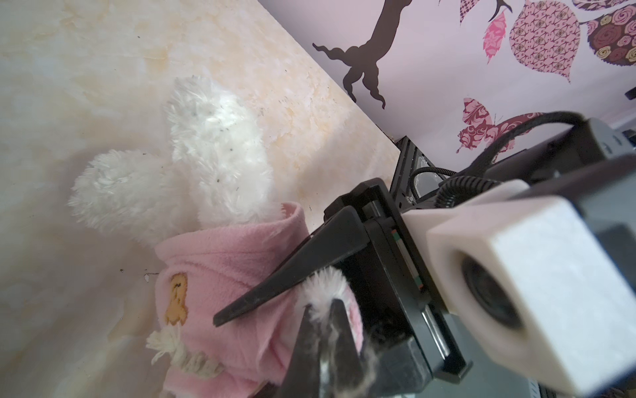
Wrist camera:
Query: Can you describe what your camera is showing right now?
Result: A fluffy white plush toy wearing pink clothing lies on a pale marbled surface next to my dark gripper fingers, with a wall decorated with a tree branch, patterned leaves and a butterfly behind.
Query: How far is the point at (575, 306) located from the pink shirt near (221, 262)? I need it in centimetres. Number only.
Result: 14.0
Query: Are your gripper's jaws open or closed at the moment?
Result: Open, with the fingers apart
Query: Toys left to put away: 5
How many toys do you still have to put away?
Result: I still have 5 toys to put away.
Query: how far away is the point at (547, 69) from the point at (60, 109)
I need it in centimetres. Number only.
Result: 77.6
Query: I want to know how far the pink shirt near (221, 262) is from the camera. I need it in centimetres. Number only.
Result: 13.0
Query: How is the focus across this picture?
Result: The plush toy is fairly clear, while the white block-shaped part on the right looks blurry.
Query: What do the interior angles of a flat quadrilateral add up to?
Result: They add up to 360 degrees.
